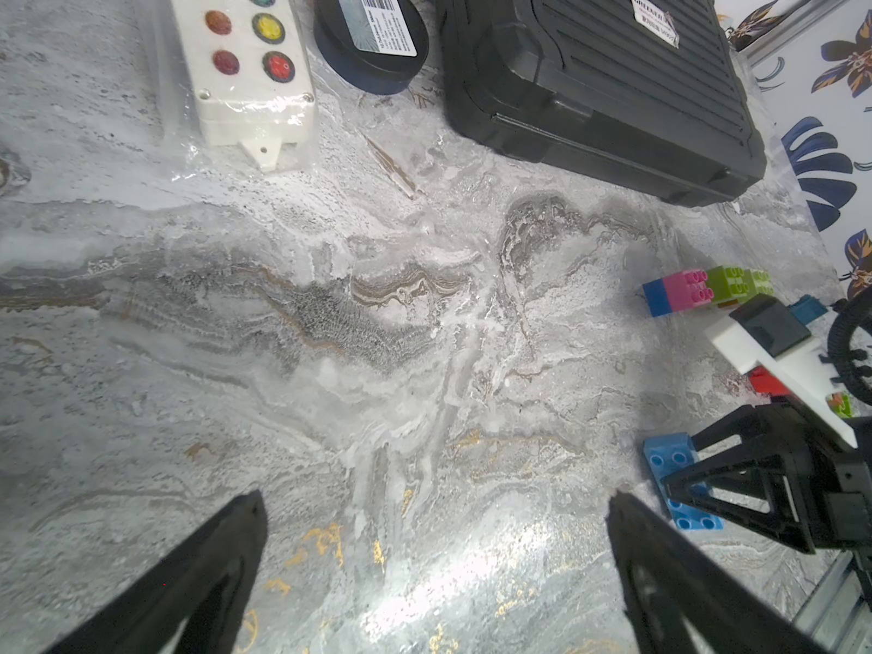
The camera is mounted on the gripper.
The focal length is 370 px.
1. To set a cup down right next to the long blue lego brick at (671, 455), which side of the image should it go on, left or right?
right
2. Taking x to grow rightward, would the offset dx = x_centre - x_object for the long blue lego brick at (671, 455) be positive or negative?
negative
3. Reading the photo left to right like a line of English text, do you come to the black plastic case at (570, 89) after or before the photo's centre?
after
